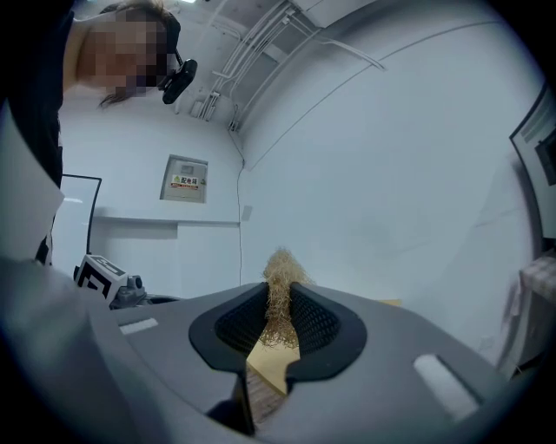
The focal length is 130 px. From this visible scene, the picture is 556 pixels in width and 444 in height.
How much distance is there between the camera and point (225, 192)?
4.923 feet

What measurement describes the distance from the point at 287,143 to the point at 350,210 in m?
0.842

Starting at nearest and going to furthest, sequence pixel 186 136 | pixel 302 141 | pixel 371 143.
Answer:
pixel 371 143 < pixel 302 141 < pixel 186 136

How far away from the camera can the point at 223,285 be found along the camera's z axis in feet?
4.020

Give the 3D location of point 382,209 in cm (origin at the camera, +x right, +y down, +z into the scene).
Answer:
(51.6, -4.9, 55.6)

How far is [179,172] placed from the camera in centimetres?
123.6

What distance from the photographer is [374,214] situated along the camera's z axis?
585 millimetres

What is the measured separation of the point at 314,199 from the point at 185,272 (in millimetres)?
1335

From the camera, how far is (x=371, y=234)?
0.595 meters

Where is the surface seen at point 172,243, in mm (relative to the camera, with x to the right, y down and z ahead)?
(-1065, 239, 1080)

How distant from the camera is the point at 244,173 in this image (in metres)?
1.667

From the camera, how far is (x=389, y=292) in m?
0.486

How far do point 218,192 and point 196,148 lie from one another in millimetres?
692

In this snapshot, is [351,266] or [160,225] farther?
[160,225]

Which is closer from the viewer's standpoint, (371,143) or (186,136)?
(371,143)

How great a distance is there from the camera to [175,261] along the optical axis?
1055mm

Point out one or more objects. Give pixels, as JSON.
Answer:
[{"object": "scrubber", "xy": [280, 271]}]

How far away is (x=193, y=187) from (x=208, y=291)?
1.134 metres
